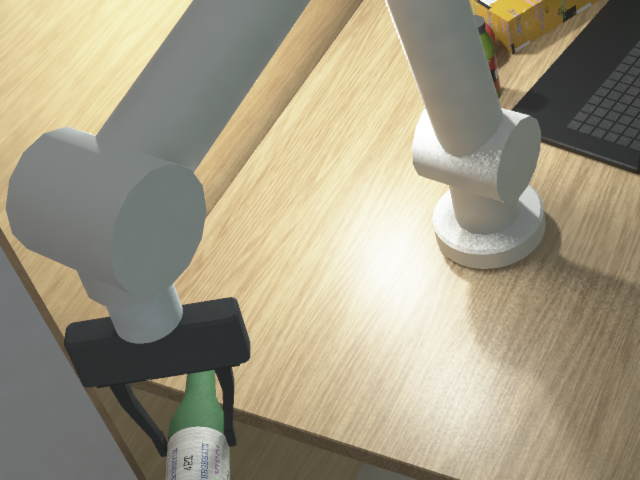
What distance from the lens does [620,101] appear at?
5.529 ft

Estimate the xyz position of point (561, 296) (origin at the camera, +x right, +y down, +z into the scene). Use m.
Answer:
(0.295, 0.069, 1.489)

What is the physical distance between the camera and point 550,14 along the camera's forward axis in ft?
5.98

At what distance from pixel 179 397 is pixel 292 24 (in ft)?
2.08

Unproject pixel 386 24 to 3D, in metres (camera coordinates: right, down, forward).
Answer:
(0.106, -0.343, 1.944)

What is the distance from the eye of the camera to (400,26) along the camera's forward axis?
128.4 cm

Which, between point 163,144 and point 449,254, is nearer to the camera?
point 163,144

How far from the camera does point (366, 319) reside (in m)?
1.53

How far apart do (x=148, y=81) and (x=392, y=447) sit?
0.59m

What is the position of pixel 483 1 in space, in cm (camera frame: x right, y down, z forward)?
(24.5, -35.7, 182.6)

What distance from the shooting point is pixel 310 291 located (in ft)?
5.20

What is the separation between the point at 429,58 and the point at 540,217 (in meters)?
0.33

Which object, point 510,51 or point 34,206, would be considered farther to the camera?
point 510,51

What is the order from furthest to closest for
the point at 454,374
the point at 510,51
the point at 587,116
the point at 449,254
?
1. the point at 510,51
2. the point at 587,116
3. the point at 449,254
4. the point at 454,374

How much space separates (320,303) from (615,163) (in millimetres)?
433

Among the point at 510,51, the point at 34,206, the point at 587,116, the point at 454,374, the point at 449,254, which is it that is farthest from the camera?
the point at 510,51

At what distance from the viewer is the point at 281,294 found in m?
1.59

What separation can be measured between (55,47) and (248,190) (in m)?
0.42

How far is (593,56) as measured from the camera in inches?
69.45

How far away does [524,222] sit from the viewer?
5.048 ft

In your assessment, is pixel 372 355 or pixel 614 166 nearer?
pixel 372 355

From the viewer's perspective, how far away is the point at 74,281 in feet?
5.02

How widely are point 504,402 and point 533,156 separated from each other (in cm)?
30.5
